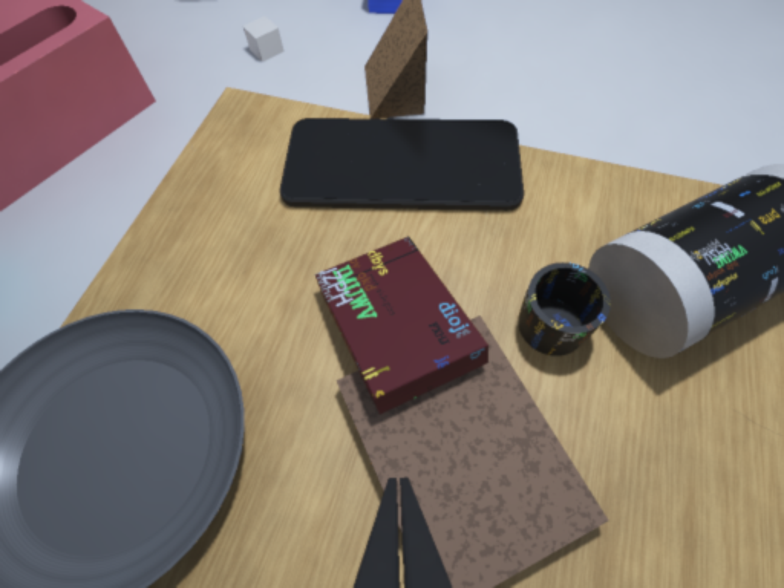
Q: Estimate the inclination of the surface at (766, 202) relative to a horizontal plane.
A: 9°
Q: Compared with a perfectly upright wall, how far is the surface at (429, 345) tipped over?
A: 77°
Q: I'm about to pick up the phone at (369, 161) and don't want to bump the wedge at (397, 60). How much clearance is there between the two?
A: 0.7 cm
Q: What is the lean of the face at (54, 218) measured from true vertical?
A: 90°
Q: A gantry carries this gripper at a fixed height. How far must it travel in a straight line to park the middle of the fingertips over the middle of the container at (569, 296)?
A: 12.7 cm
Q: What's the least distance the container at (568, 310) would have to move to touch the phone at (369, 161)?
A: 6.0 cm
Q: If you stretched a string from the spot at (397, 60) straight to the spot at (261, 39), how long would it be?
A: 11.8 cm
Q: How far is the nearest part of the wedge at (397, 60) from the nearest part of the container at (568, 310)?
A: 16.0 cm
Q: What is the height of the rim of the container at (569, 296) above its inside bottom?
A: 3.1 cm
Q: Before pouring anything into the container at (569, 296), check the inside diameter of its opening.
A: 3.3 cm
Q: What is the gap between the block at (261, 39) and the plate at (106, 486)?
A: 23.0 cm
